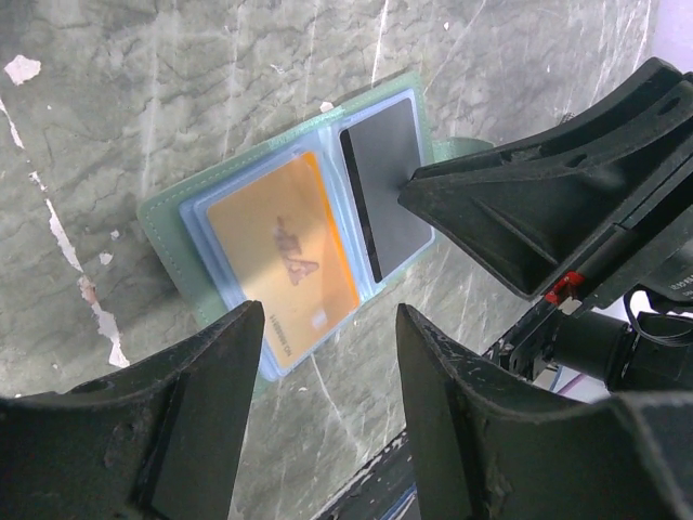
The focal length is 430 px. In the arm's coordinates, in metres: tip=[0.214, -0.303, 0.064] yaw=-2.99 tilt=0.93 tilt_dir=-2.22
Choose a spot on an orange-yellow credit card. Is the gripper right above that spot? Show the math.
Orange-yellow credit card: at (275, 228)
Where the gripper would land: (275, 285)
Offset right in the picture ≈ 0.001 m
Offset up in the picture ≈ 0.025 m
Picture right, in the arm's axes = (cos(yaw), sin(yaw)) = (cos(-2.99), sin(-2.99)) = (-0.989, -0.151)
Picture up, in the arm's axes = (-sin(yaw), cos(yaw)) = (0.151, -0.989)
Move = offset right × picture right + offset up × picture up = 0.001 × (-0.989, -0.151) + 0.025 × (0.151, -0.989) = (0.003, -0.025) m
Goal = tip + move = (0.214, -0.303) + (0.003, -0.025) = (0.217, -0.328) m
Length of the move = √(0.003² + (-0.025)²) = 0.025 m
Lined up (within 0.02 m)? 0.025 ≥ 0.02, so no
